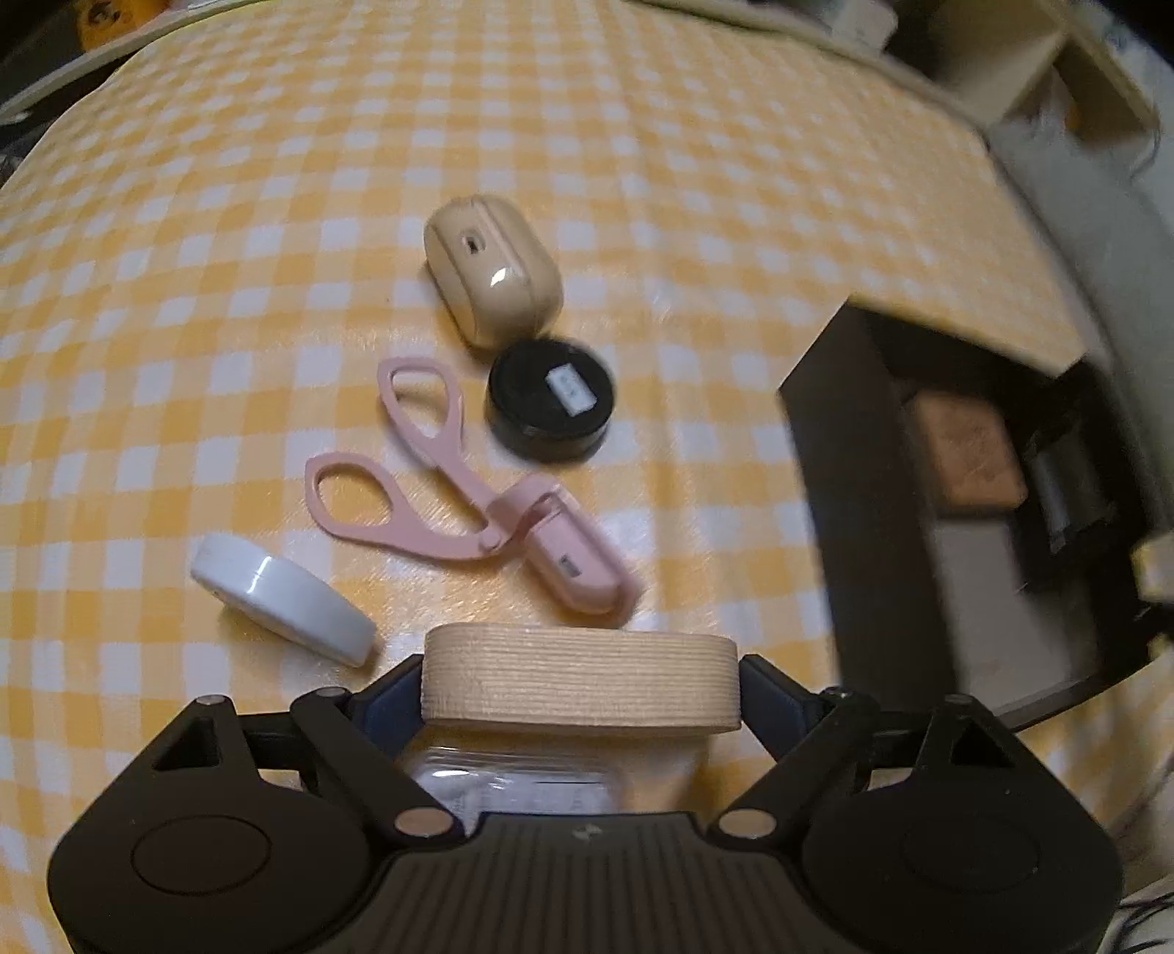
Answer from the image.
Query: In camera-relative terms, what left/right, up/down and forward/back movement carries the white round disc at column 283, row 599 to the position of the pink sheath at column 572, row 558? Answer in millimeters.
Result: right: 73 mm / up: 9 mm / forward: 39 mm
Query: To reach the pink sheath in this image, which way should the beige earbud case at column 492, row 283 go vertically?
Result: down
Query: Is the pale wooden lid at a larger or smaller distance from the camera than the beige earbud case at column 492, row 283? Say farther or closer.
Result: closer
